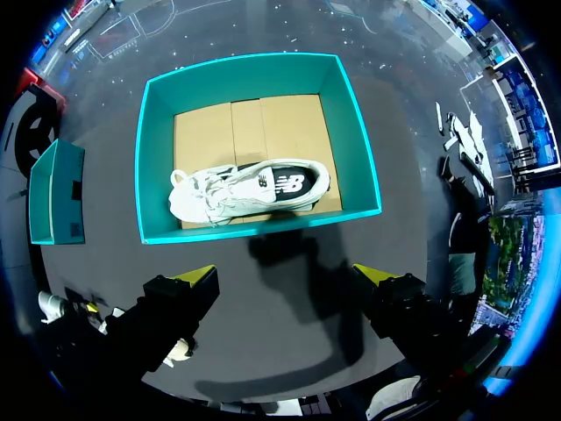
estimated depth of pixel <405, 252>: 40.7 centimetres
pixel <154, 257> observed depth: 34.1 centimetres
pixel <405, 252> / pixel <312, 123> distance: 40.5 centimetres
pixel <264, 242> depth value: 37.1 centimetres
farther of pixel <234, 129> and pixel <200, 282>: pixel <234, 129>
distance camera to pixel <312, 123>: 39.2 centimetres
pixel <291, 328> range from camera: 36.4 centimetres
